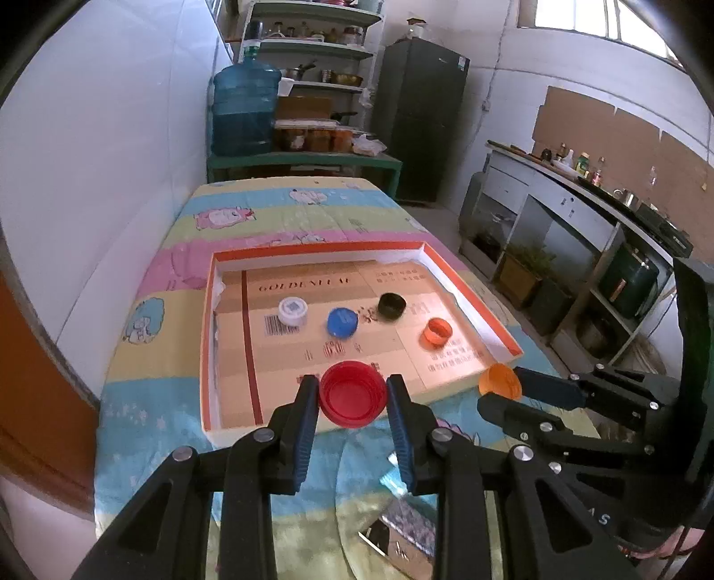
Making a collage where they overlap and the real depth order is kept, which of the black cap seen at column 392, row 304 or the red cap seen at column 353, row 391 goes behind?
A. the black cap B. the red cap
A
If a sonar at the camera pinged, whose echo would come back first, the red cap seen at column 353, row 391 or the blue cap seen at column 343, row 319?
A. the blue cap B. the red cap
B
